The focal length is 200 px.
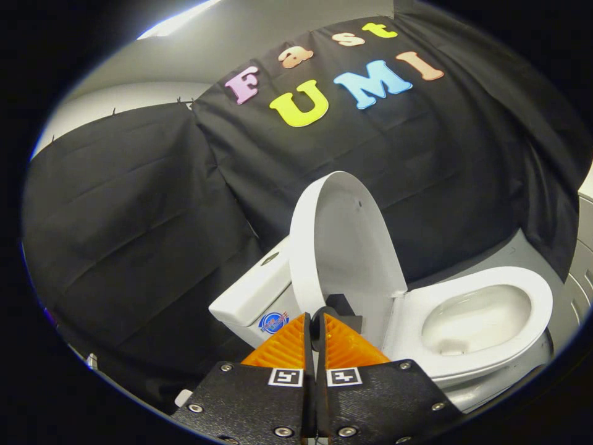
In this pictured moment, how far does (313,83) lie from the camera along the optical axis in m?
0.885

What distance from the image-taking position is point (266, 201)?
1130 millimetres

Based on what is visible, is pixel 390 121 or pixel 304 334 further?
pixel 390 121

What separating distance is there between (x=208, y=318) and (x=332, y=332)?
912mm

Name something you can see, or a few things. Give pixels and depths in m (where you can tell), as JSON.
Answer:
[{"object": "seat", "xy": [539, 306]}, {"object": "grey panelled wall", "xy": [592, 247]}, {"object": "bowl", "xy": [474, 321]}, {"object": "round flush button", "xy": [270, 258]}, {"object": "tank", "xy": [252, 290], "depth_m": 0.296}]

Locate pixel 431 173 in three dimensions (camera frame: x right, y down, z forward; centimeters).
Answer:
(65.5, -29.1, 81.3)

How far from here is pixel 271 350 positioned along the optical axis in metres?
0.089

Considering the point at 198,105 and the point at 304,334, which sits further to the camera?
the point at 198,105

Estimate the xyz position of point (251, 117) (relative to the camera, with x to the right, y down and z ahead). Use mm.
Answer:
(-287, -715, 1043)

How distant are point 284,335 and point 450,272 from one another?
3.995 feet

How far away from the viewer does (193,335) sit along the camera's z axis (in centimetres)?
68.8

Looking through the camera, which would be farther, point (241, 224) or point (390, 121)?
point (241, 224)

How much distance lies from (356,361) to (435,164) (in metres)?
1.058

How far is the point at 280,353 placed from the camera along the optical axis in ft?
0.281

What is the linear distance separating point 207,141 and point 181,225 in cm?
67.8

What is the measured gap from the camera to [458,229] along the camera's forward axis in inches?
32.37

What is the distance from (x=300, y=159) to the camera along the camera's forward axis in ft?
3.348

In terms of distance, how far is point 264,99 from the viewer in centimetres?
99.4
